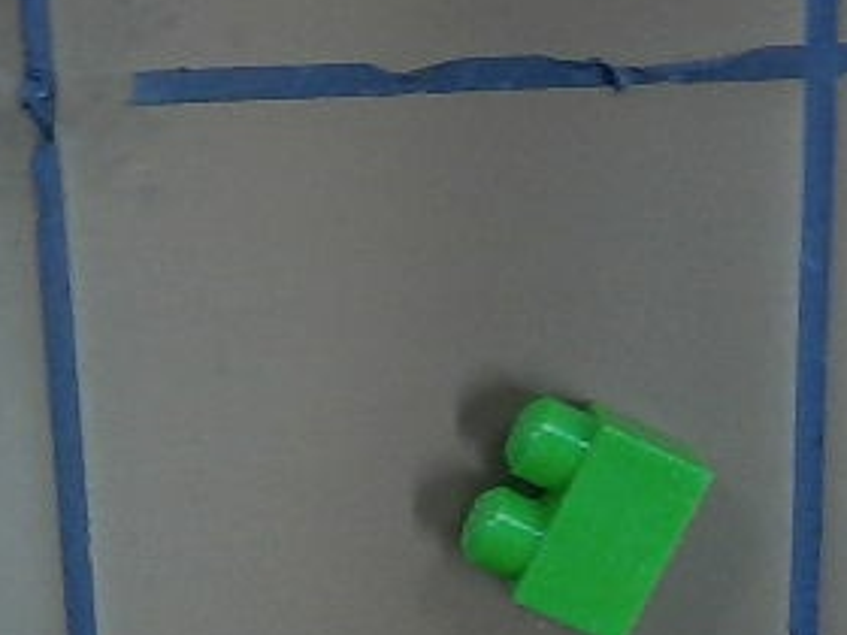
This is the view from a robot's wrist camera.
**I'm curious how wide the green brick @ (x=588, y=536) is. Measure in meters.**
0.055m

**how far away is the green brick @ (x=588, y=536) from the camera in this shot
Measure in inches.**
16.8in

